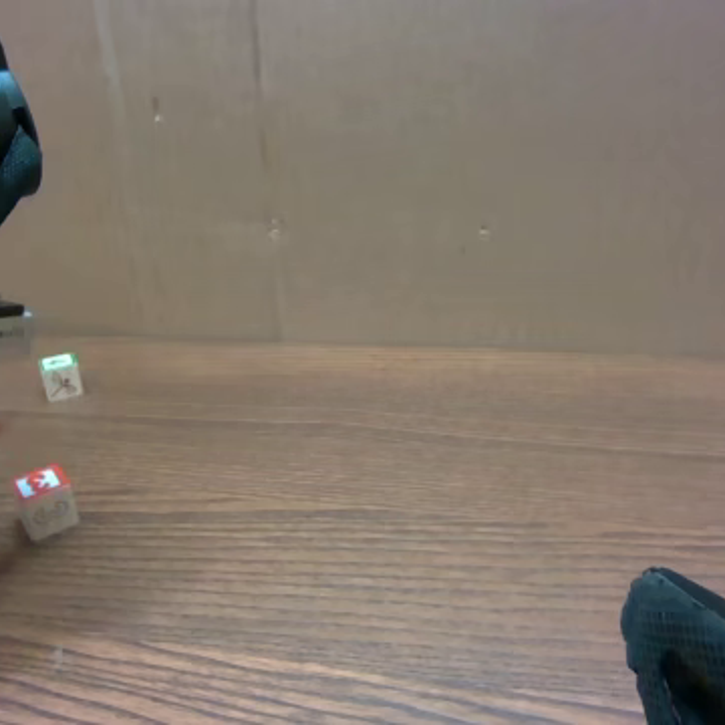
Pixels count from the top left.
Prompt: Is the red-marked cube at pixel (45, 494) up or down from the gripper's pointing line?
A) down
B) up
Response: A

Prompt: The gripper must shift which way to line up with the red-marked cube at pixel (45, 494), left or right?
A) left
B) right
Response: A

